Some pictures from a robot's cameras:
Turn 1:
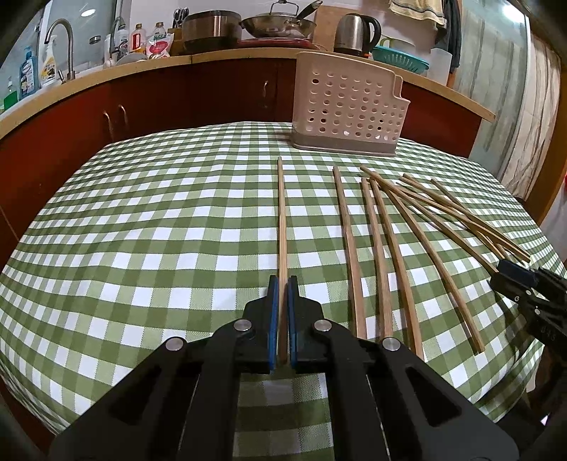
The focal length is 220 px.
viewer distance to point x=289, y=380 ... 9.2 centimetres
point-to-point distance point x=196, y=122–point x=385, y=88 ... 77.6 centimetres
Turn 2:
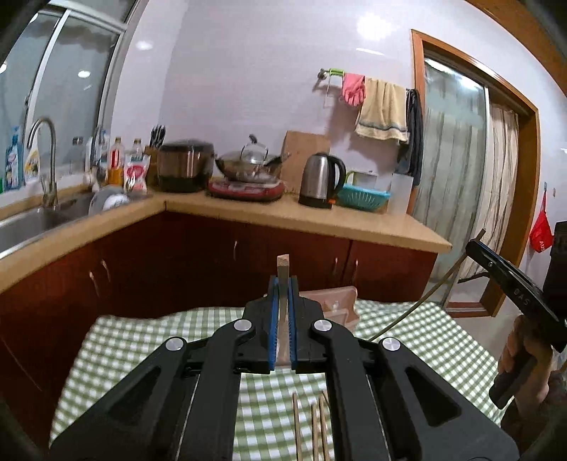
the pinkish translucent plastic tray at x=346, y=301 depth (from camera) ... 41.1 centimetres
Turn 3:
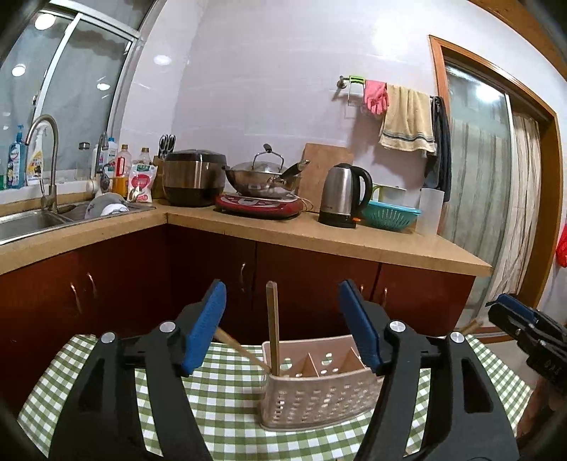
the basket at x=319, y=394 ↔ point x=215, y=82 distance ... 154.9 centimetres
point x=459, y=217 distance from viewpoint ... 116.1 centimetres
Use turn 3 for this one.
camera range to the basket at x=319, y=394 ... 19.2 centimetres
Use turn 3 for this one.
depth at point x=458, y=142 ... 107.1 centimetres
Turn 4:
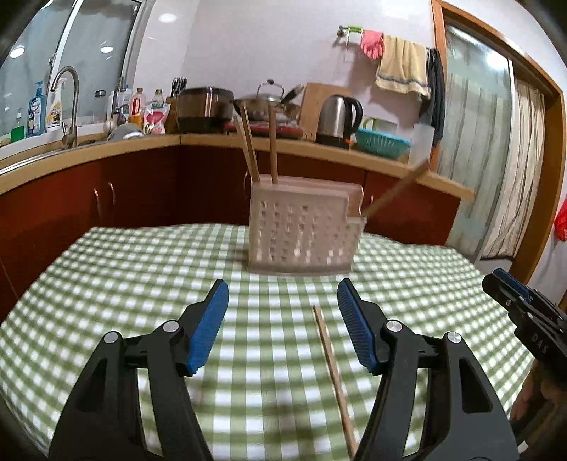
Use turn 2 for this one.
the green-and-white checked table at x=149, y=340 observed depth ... 35.4 centimetres
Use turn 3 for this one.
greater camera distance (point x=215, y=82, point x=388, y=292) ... point x=215, y=82
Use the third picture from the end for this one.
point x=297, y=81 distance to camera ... 106.1 centimetres
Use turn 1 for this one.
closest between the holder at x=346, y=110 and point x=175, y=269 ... point x=175, y=269
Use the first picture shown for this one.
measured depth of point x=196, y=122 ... 77.7 centimetres
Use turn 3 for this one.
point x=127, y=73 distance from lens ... 79.9 centimetres
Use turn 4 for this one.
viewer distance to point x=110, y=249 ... 32.7 centimetres
